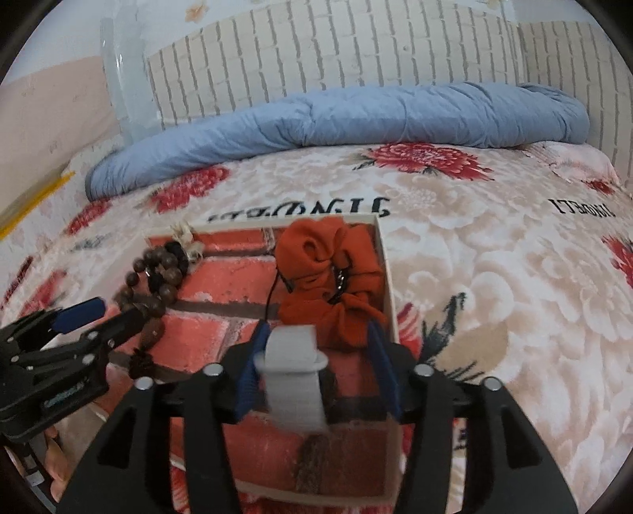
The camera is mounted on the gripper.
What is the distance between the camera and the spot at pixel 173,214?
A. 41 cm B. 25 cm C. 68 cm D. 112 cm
A.
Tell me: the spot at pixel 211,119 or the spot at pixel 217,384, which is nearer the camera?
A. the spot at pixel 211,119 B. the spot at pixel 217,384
B.
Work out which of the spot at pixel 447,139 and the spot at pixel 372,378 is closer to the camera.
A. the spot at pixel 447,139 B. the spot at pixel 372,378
B.
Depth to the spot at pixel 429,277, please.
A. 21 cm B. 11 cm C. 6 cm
A.
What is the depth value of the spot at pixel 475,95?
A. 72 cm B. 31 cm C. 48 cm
C.
